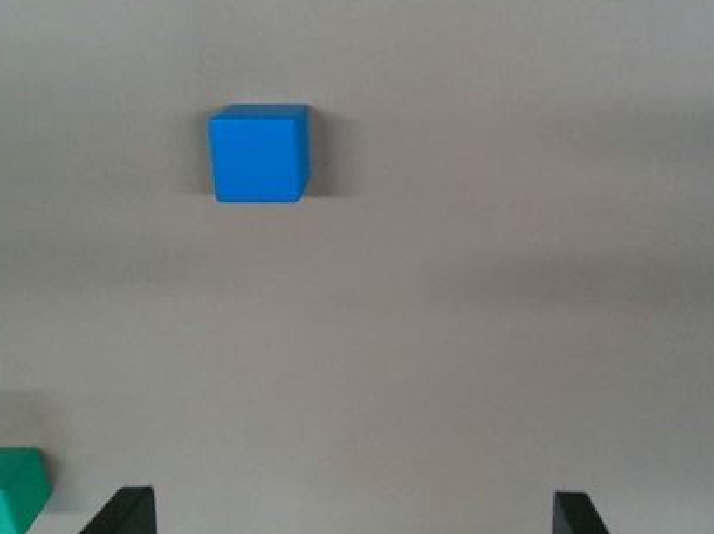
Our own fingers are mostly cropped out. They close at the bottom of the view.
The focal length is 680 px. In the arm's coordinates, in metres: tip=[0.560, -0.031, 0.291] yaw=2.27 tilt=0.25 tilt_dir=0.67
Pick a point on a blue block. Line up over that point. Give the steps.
Blue block: at (259, 138)
Where the gripper would land: (388, 190)
Error right in the picture ≈ -0.071 m
Error up in the picture ≈ 0.044 m
Picture right, in the arm's axes = (cos(yaw), sin(yaw)) = (cos(2.27), sin(2.27)) = (-0.644, 0.765)
Picture up, in the arm's axes = (-sin(yaw), cos(yaw)) = (-0.765, -0.644)
Move = error right * picture right + error up * picture up = -0.071 * (-0.644, 0.765) + 0.044 * (-0.765, -0.644) = (0.012, -0.083) m
New position = tip + move = (0.560, -0.031) + (0.012, -0.083) = (0.572, -0.114) m
Length of the move = sqrt(0.012^2 + (-0.083)^2) = 0.084 m
Already lined up (within 0.02 m)? 0.084 >= 0.02, so no
